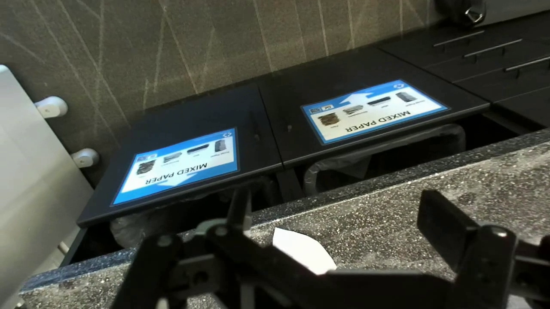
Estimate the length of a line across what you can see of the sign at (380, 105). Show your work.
Actual size ≈ 26.7 cm
Edge pixels: (312, 125), (423, 94)
Size in pixels = √((423 - 312)² + (125 - 94)²) = 115 px
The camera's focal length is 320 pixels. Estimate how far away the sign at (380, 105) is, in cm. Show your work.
Distance from the camera = focal length × actual size / size in pixels = 320 × 26.7 / 115 = 74.3 cm
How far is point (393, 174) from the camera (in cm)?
52.3
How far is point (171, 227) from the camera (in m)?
0.75
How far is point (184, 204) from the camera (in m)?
0.71
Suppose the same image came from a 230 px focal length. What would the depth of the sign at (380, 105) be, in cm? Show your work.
Distance from the camera = focal length × actual size / size in pixels = 230 × 26.7 / 115 = 53.4 cm
